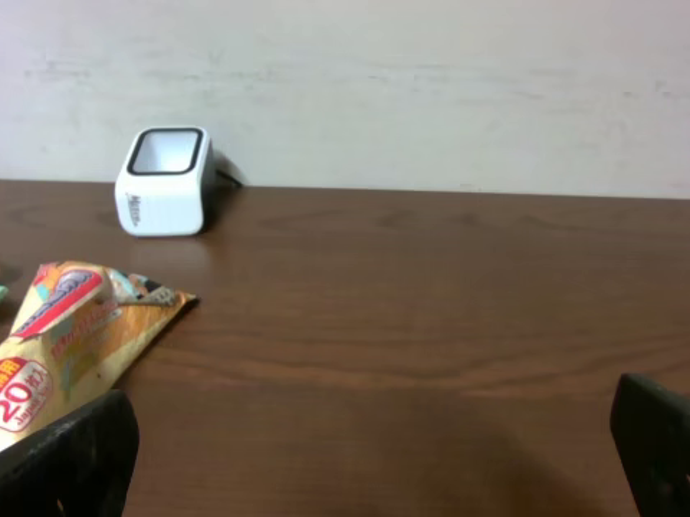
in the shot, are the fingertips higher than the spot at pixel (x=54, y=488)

Yes.

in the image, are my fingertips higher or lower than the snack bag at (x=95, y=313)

The fingertips are lower in the image.

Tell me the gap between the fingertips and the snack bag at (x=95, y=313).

I'd put it at 27.9 cm.

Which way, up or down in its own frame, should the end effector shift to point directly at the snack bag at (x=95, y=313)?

Move the gripper down.

